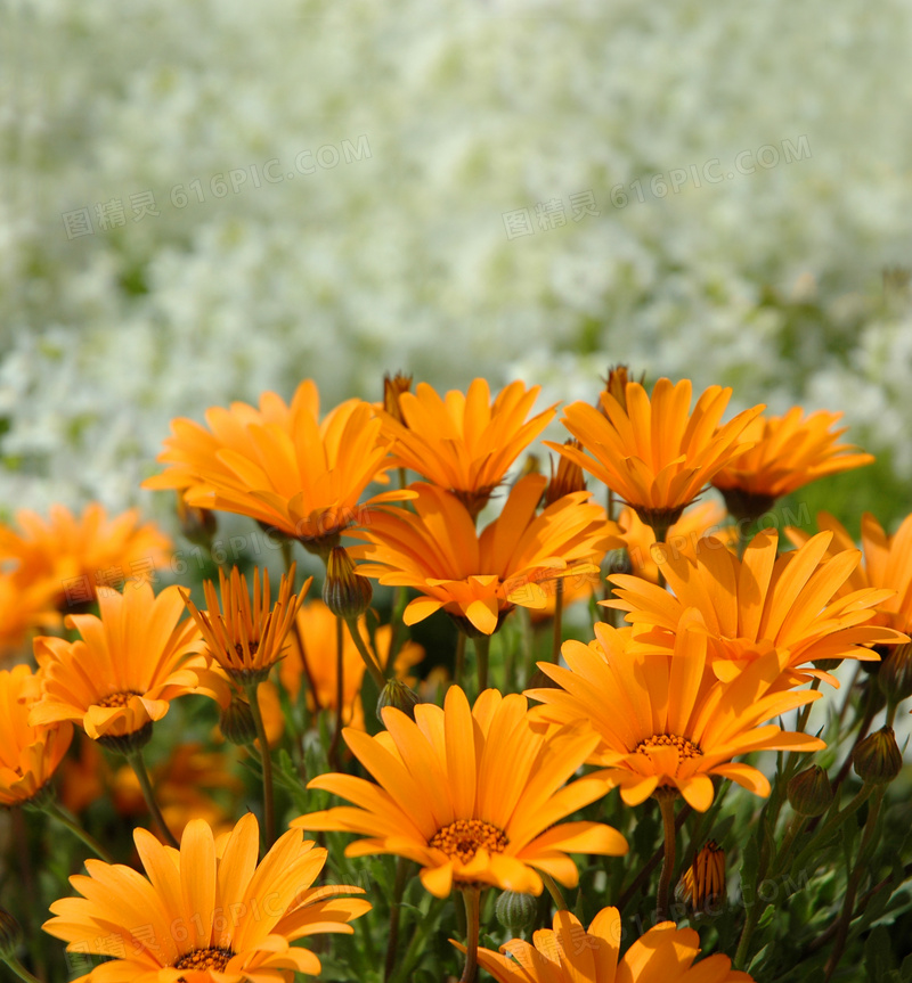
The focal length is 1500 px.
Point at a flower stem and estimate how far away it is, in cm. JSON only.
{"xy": [266, 766], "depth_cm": 34.3}
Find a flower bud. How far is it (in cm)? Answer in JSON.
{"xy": [703, 879], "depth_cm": 32.0}
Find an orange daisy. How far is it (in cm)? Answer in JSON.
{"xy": [470, 795], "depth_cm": 31.4}
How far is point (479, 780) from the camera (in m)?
0.32
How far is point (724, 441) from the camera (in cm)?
33.9
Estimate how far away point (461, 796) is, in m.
0.31
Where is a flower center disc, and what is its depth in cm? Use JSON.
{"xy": [469, 838], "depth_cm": 30.9}
